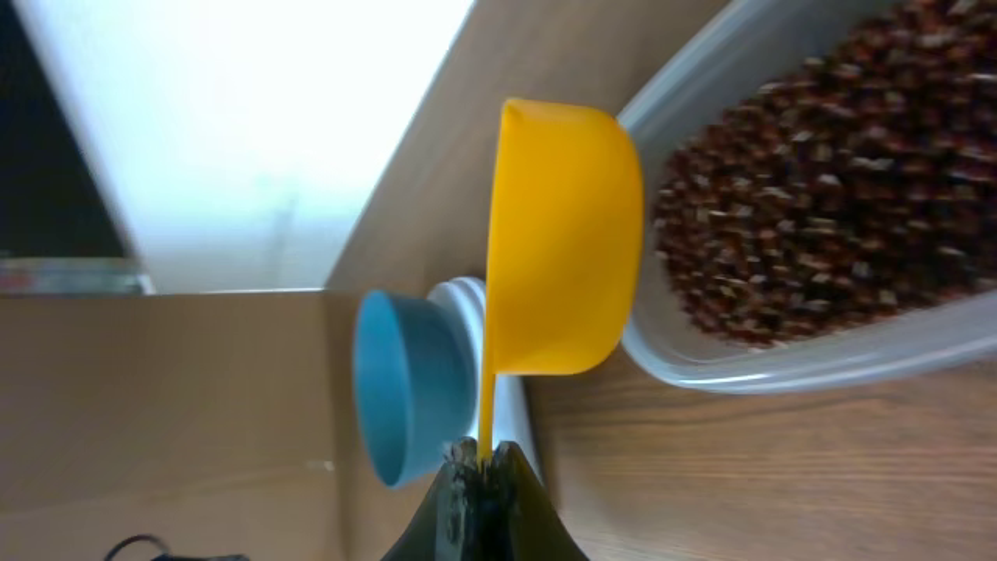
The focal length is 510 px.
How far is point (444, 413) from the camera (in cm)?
38.3
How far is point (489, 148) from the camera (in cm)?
47.5
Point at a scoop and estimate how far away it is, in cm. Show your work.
Pixel: (566, 231)
Opposite edges: (489, 278), (635, 289)
Size in the image = sqrt((635 - 489)^2 + (289 - 278)^2) = 146 px
True size ≈ 3.2 cm
Depth = focal length * true size / size in the image = 510 * 3.2 / 146 = 11.2 cm
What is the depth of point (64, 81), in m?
0.521
